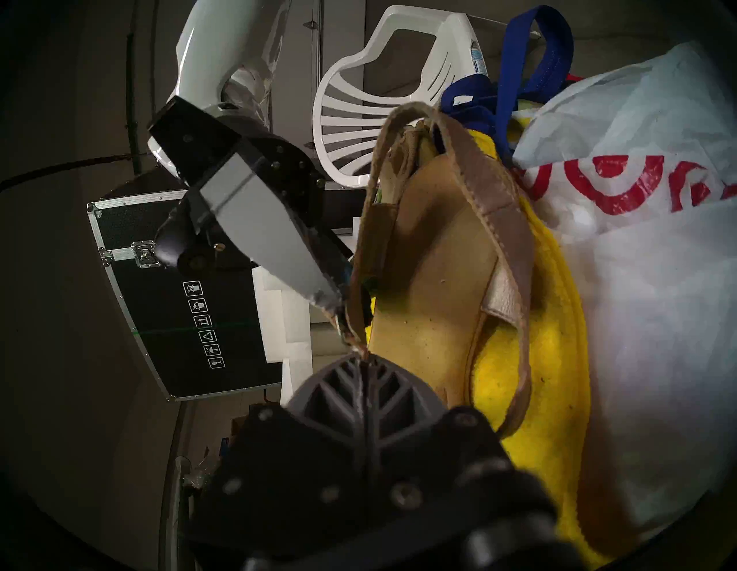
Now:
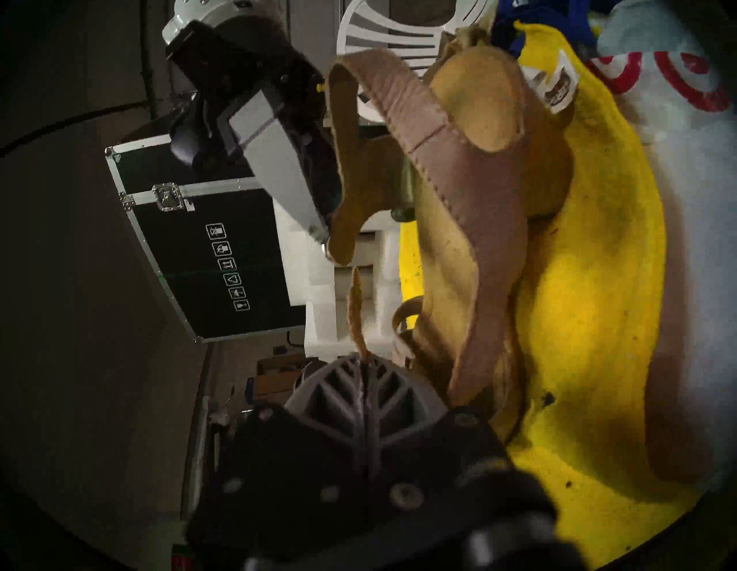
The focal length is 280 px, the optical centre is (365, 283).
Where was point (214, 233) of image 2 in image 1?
[190, 291]
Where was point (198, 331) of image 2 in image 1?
[171, 390]
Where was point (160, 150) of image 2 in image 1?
[142, 208]
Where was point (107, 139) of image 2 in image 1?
[89, 194]
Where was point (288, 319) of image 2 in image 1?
[264, 378]
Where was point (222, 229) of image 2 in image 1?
[199, 287]
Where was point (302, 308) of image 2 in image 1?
[279, 365]
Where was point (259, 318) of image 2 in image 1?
[234, 377]
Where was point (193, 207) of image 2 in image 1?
[170, 265]
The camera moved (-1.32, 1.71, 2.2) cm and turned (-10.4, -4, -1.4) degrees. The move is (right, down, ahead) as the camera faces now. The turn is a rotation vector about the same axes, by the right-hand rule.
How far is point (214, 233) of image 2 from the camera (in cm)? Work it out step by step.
Match in image 1: (190, 291)
Lens distortion: too large to triangulate
Depth by eye ≈ 113.6 cm
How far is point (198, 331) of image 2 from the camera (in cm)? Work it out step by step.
Match in image 1: (171, 390)
Lens distortion: too large to triangulate
Depth by eye ≈ 145.2 cm
